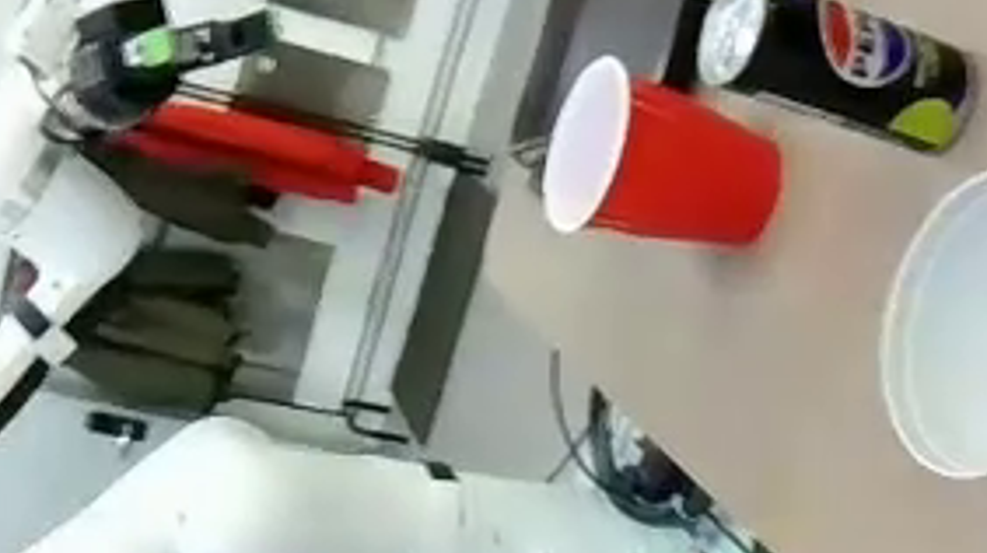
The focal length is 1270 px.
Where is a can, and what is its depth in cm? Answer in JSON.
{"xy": [831, 57], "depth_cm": 51.4}
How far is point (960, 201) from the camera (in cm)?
47.2
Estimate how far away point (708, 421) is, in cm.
70.2
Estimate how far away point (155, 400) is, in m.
3.978
